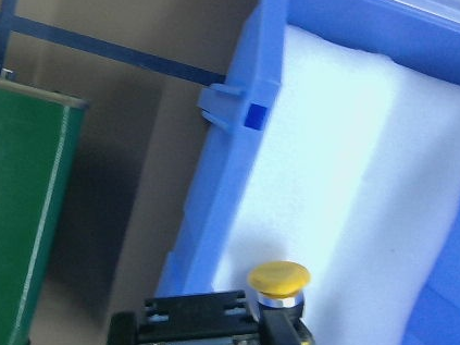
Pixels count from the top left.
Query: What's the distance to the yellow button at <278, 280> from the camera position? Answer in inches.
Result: 12.3 inches
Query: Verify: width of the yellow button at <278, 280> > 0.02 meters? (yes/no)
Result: yes
